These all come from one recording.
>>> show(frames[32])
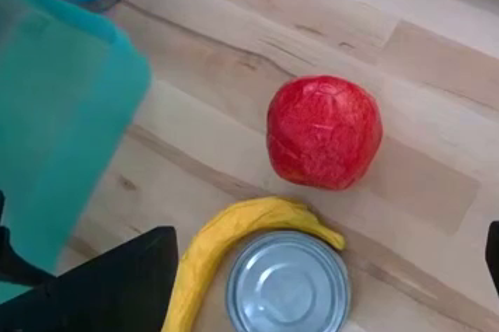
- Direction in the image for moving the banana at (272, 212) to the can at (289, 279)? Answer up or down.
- down
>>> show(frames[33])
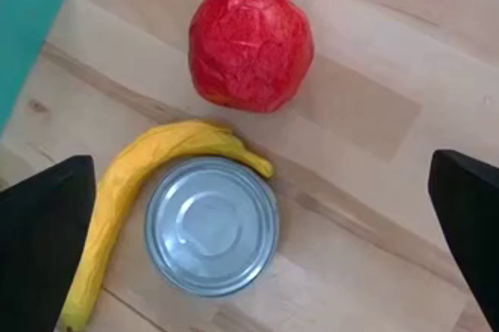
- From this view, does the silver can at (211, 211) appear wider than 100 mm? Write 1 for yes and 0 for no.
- 0
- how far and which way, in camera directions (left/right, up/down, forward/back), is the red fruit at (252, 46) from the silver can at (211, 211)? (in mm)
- 24 mm right, then 100 mm up, then 36 mm back
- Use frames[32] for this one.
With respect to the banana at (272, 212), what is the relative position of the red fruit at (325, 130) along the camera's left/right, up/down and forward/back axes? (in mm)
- 35 mm right, then 53 mm up, then 46 mm back
